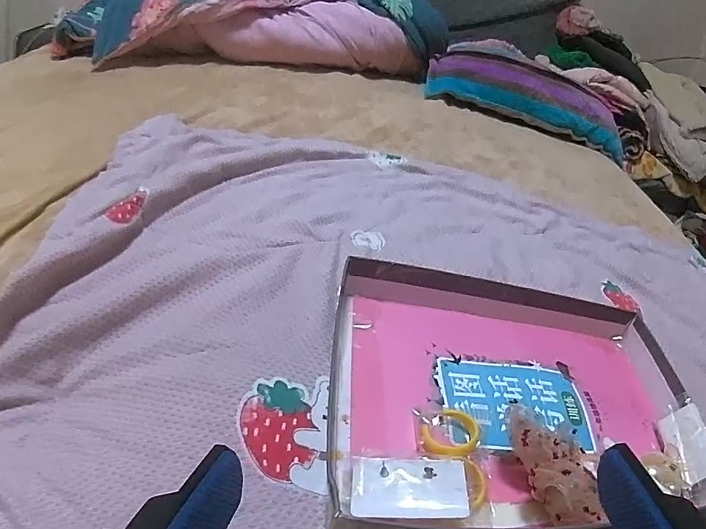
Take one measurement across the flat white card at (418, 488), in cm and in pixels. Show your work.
Actual size: about 6.6 cm
Edges: (351, 487), (469, 489)
Apparent size = sqrt((469 - 351)^2 + (489 - 487)^2) = 118 px
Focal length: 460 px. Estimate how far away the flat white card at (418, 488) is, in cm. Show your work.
Distance from the camera = focal length * actual size / apparent size = 460 * 6.6 / 118 = 25.7 cm
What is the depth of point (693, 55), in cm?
177.6
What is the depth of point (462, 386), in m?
0.339
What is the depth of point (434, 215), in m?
0.524
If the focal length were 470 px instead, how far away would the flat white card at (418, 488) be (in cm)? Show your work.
Distance from the camera = focal length * actual size / apparent size = 470 * 6.6 / 118 = 26.3 cm
